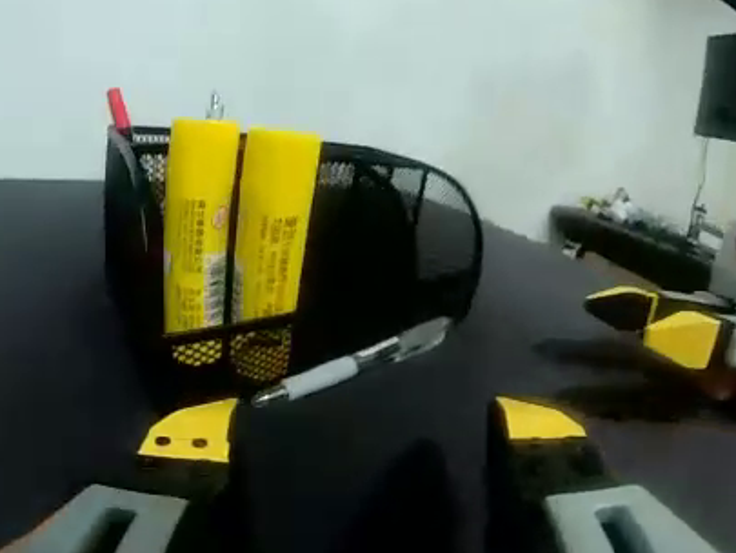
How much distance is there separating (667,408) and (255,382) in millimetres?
261

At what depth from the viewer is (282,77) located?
0.520 meters

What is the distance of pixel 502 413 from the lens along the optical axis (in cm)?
10.4

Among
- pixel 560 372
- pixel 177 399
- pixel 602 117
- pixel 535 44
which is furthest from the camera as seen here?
pixel 602 117

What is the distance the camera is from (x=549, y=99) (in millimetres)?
911

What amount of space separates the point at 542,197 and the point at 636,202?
37.59 inches

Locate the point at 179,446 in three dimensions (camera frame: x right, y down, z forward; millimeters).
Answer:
(-44, 42, 78)

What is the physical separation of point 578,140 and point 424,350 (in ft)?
3.875

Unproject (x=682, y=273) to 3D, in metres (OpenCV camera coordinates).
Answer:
(0.930, 0.023, 0.857)

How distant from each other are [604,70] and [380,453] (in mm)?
1427

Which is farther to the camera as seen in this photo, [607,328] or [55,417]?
[607,328]

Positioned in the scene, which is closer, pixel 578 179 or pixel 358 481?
pixel 358 481

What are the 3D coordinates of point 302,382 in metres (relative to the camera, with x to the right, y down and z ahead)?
(-0.029, 0.049, 0.169)

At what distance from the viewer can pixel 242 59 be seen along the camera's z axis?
47.0 cm

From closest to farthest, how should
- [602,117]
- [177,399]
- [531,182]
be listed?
[177,399] → [531,182] → [602,117]

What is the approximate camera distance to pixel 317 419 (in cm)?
15.8

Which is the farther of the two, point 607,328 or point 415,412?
point 607,328

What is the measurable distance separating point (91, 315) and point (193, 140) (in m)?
0.125

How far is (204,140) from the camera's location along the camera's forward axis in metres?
0.131

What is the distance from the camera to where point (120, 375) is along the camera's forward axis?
0.145m

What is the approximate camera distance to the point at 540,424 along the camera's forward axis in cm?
9.0

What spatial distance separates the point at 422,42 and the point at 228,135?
0.646 meters

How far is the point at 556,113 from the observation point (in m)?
0.956
